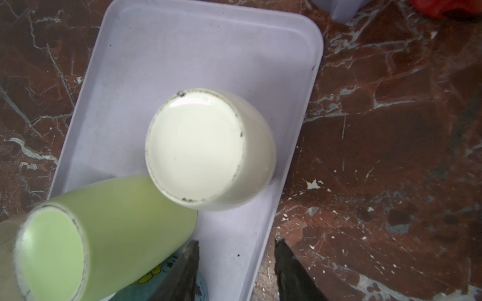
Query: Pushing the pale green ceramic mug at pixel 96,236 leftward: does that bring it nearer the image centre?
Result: No.
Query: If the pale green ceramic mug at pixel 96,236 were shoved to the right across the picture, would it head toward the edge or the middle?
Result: The middle.
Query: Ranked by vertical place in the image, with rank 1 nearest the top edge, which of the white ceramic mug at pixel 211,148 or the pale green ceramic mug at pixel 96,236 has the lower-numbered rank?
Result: The white ceramic mug.
